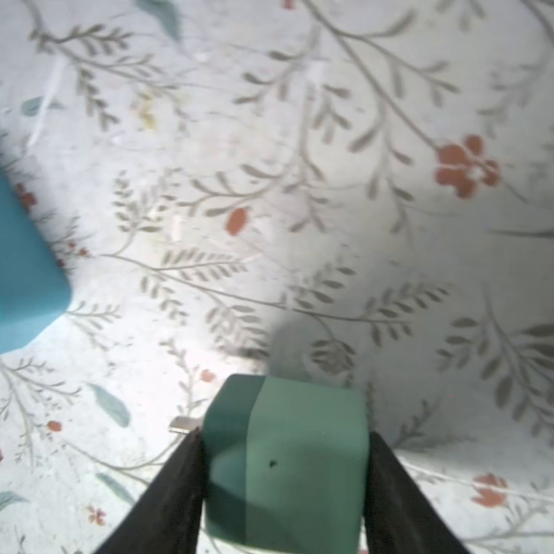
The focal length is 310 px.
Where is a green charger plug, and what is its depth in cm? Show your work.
Location: (283, 431)
Endpoints: (204, 458), (366, 472)
Size in the image = sqrt((366 - 204)**2 + (472 - 458)**2) = 163 px
True size ~ 4.3 cm
Distance = focal length * true size / size in the image = 310 * 4.3 / 163 = 8.2 cm
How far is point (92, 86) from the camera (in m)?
0.126
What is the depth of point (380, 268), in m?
0.109
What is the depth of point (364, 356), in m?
0.114
